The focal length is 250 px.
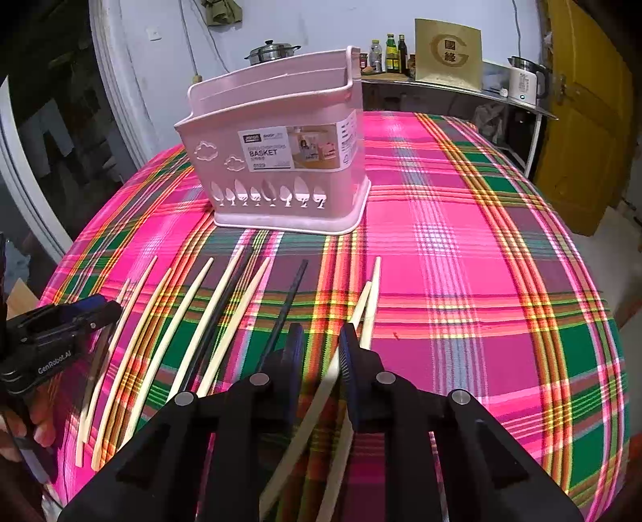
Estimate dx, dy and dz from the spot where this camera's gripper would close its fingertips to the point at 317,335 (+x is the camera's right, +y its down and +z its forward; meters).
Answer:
(-0.002, 0.001, 0.007)

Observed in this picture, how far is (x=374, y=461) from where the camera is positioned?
8.7 centimetres

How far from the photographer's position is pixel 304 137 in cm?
13.8

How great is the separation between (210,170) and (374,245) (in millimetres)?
147

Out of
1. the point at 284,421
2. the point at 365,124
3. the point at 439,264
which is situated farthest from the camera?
the point at 365,124

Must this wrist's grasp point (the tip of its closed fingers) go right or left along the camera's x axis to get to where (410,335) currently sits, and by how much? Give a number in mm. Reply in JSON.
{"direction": "right", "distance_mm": 50}

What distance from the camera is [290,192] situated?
7.03 inches

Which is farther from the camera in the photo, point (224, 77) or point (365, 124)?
point (365, 124)

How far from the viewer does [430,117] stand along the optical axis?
1.304ft

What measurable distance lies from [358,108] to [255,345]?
18.1cm

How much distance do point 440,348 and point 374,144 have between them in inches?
11.27

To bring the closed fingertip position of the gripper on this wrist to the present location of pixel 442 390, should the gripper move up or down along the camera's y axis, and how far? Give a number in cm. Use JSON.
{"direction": "down", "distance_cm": 2.5}

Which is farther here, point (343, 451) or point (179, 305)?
point (179, 305)

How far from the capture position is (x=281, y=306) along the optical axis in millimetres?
154

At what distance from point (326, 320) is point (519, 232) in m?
0.183

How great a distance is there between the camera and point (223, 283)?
0.172m

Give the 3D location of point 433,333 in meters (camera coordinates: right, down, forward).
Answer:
(0.064, 0.036, 0.126)

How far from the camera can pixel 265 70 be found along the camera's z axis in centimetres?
17.5

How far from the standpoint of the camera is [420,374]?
11.2 cm

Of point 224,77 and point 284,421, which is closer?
point 284,421

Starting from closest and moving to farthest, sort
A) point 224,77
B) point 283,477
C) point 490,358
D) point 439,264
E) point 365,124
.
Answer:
point 283,477 < point 490,358 < point 439,264 < point 224,77 < point 365,124

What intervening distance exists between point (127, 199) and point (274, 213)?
0.372 meters

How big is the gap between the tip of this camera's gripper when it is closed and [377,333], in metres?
0.032

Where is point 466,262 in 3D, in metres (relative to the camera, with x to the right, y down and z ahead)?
(0.104, -0.005, 0.153)

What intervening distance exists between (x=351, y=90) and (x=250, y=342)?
0.168 m

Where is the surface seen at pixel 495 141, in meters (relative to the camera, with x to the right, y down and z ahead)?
(0.999, -0.727, 0.990)

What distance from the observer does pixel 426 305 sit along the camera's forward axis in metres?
0.138
